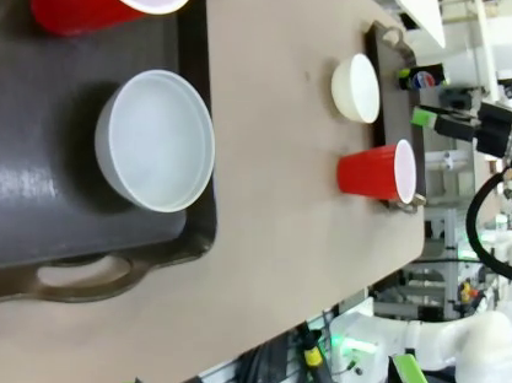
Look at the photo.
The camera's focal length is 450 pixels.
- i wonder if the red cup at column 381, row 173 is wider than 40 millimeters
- Yes
